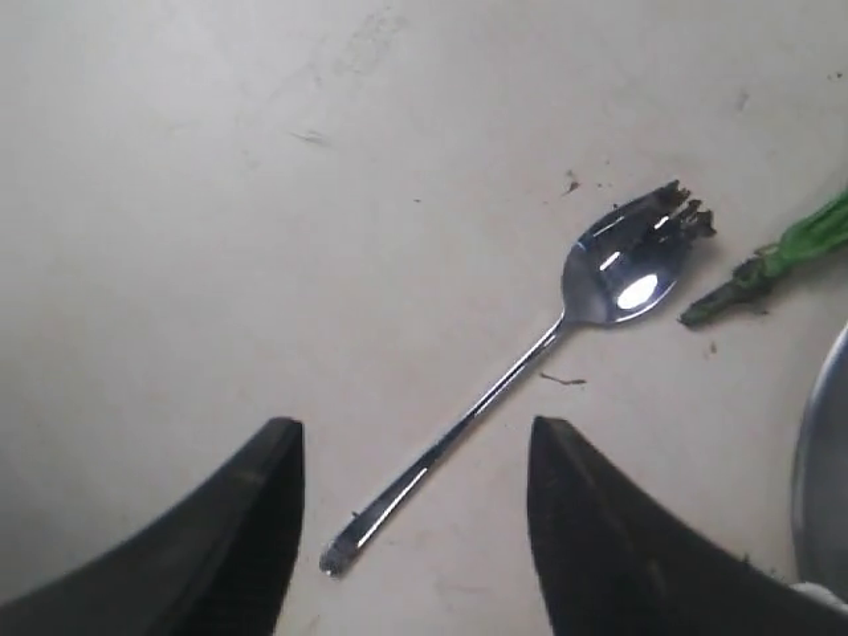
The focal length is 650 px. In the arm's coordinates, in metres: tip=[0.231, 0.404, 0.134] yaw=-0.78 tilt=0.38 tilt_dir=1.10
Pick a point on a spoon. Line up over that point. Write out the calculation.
Spoon: at (530, 358)
Going straight down, the gripper lands at: (456, 374)
Gap right in the picture ≈ 0.030 m
Gap up in the picture ≈ 0.008 m
Picture right, in the arm's axes = (cos(yaw), sin(yaw)) = (cos(-0.78), sin(-0.78)) = (0.711, -0.703)
Picture up, in the arm's axes = (-sin(yaw), cos(yaw)) = (0.703, 0.711)
Move = gap right × picture right + gap up × picture up = 0.030 × (0.711, -0.703) + 0.008 × (0.703, 0.711) = (0.027, -0.015) m
Goal = tip + move = (0.231, 0.404) + (0.027, -0.015) = (0.258, 0.389) m
Distance to move = √(0.027² + (-0.015)²) = 0.031 m
Lined up before the move (within 0.02 m)? 0.031 ≥ 0.02, so no
